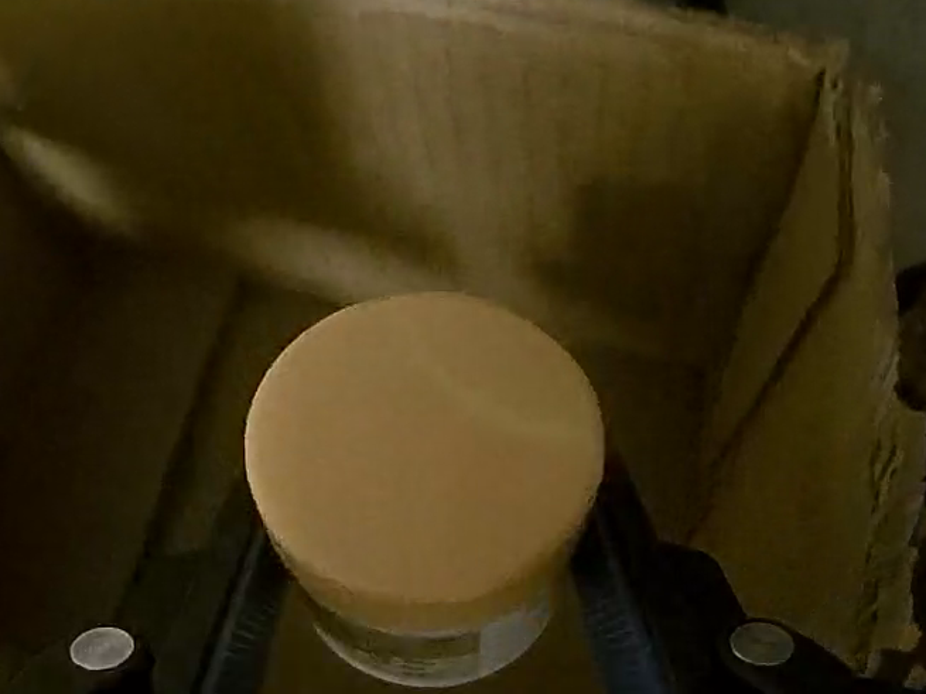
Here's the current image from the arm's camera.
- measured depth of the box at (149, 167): 23 cm
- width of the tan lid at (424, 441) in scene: 4 cm
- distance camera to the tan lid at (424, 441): 9 cm
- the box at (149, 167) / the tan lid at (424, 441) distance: 16 cm
